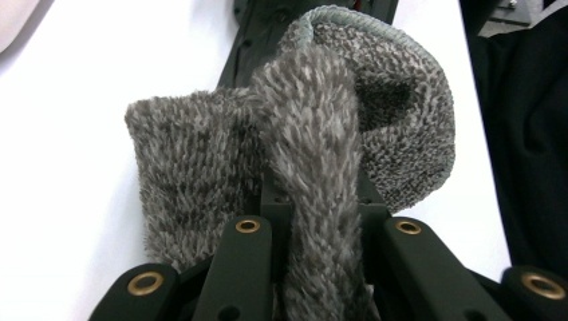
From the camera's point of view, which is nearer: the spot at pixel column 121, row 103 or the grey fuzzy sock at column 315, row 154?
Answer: The grey fuzzy sock at column 315, row 154
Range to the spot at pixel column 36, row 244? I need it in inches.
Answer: 5.4 inches
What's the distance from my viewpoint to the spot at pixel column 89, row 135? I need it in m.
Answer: 0.157 metres
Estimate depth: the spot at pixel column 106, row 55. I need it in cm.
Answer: 17.5 centimetres
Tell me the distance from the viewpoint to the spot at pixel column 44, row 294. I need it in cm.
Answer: 12.9 centimetres
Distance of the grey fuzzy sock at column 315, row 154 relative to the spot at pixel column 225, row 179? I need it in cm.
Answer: 3.5 centimetres
